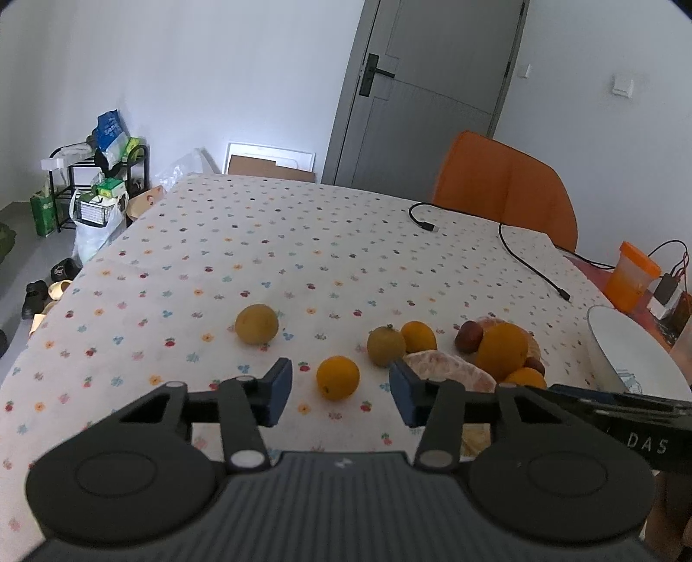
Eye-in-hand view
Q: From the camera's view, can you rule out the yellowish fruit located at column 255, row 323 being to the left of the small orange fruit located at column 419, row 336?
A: no
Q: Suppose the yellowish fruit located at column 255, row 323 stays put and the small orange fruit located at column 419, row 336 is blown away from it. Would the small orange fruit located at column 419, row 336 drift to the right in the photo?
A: yes
